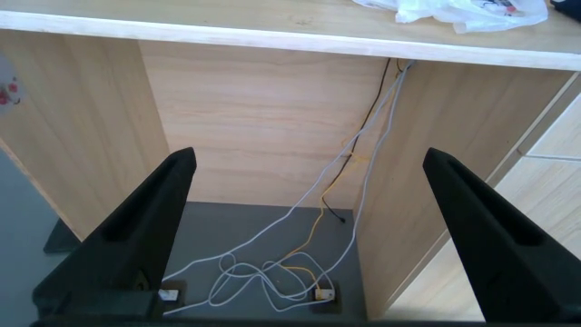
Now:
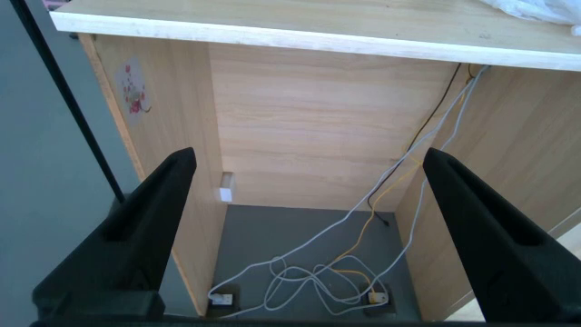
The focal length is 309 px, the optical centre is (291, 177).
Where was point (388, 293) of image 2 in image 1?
[335, 290]
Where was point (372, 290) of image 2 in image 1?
[317, 286]
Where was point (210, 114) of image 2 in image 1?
[145, 110]
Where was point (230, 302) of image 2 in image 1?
[174, 298]
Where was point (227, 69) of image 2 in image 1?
[160, 65]
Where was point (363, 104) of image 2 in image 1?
[301, 100]
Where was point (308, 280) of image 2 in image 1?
[255, 276]
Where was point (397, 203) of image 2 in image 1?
[353, 199]
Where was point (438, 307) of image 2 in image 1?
[378, 304]
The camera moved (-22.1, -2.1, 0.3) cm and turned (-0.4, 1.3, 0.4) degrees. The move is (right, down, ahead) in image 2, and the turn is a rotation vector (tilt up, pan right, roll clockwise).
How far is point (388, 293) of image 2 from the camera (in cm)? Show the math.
Match in image 1: (335, 290)
Lens distortion: small
With the camera's turn undone = (335, 290) rotated by (0.4, -1.3, -0.4) degrees = (329, 287)
Disparity in x = 329 - 388 = -59 px
Pixels from centre = 329 - 291 = 38 px
Depth = (focal length * move right - pixels from centre * move ahead) / disparity = (309 * (-22.1) - 38 * 0.3) / (-59) = (-6828.9 - 11.4) / (-59) = -6840.3 / (-59) = 115.9 cm
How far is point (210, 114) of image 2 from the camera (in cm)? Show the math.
Match in image 1: (145, 110)
Lens distortion: small
With the camera's turn undone = (145, 110) rotated by (0.4, -1.3, -0.4) degrees = (136, 108)
Disparity in x = 136 - 210 = -74 px
Pixels from centre = 136 - 291 = -155 px
Depth = (focal length * move right - pixels from centre * move ahead) / disparity = (309 * (-22.1) - (-155) * 0.3) / (-74) = (-6828.9 - (-46.5)) / (-74) = -6782.4 / (-74) = 91.7 cm
